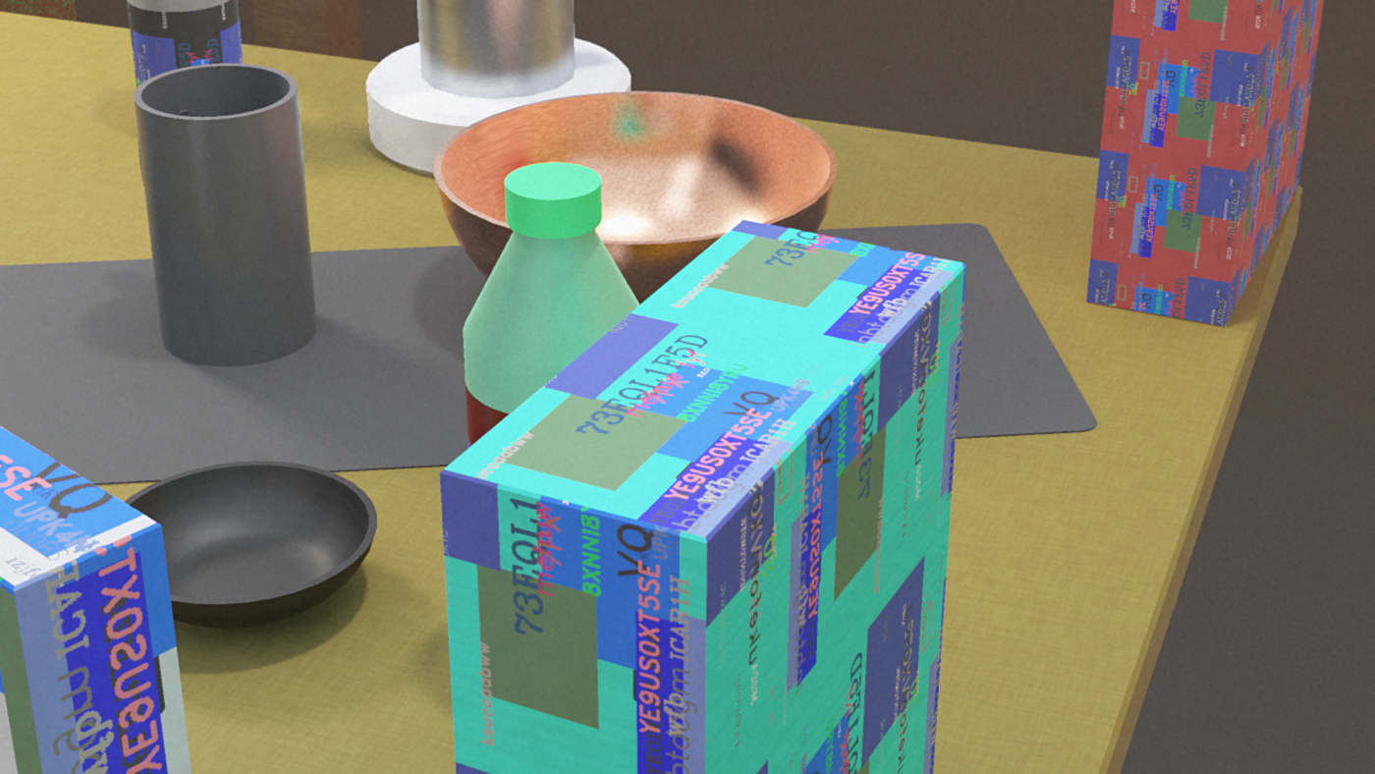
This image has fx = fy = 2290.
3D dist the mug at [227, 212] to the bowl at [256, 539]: 163 millimeters
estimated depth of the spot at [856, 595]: 574 millimeters
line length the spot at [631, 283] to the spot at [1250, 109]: 270 millimeters
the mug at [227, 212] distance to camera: 931 millimeters
